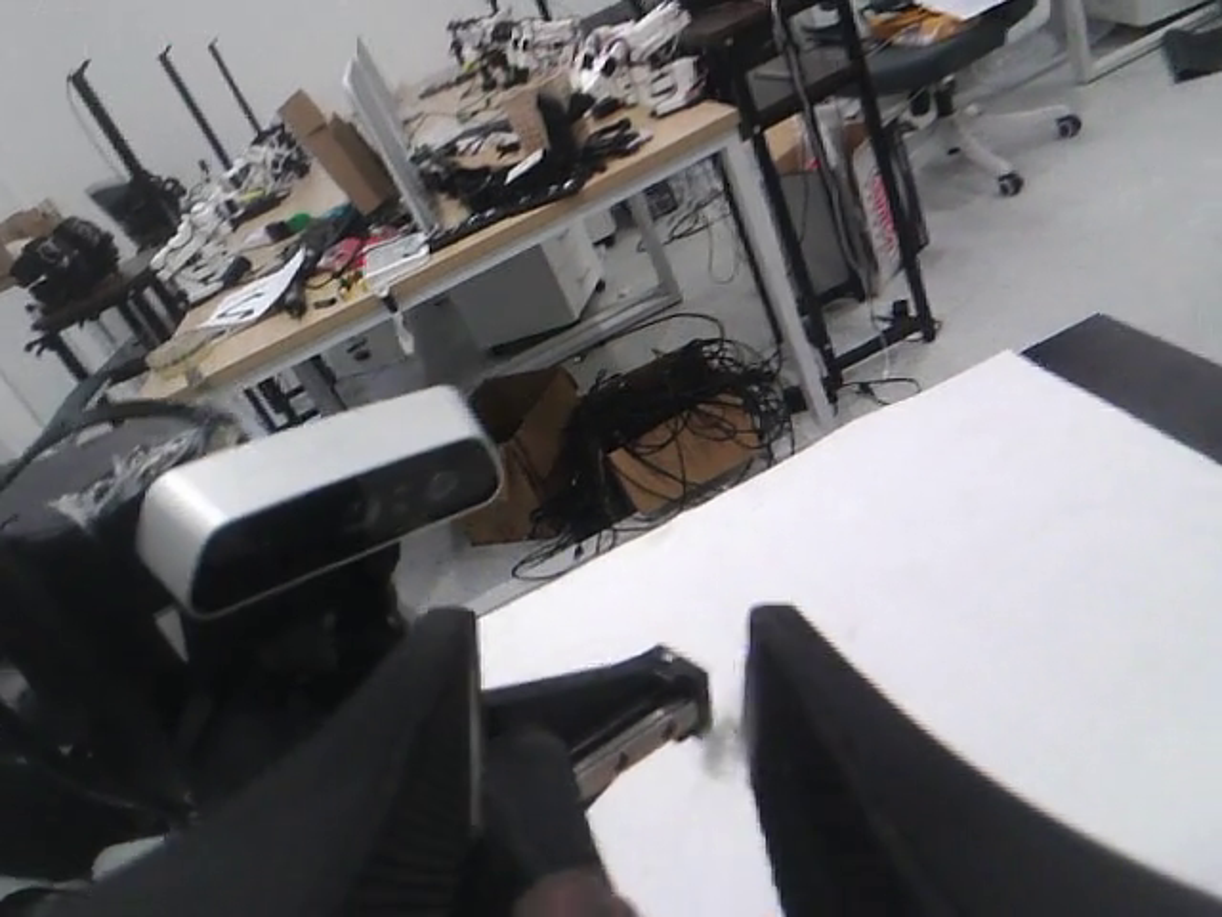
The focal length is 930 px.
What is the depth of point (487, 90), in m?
3.408
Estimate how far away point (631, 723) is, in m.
0.234
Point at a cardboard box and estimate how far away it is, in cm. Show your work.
Location: (524, 411)
Opposite edges: (514, 540), (527, 373)
Apparent size = sqrt((527 - 514)^2 + (540 - 373)^2) = 168 px
Real size ≈ 41.3 cm
Depth = focal length * real size / apparent size = 930 * 41.3 / 168 = 228.6 cm
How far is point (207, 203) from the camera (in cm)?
235.4
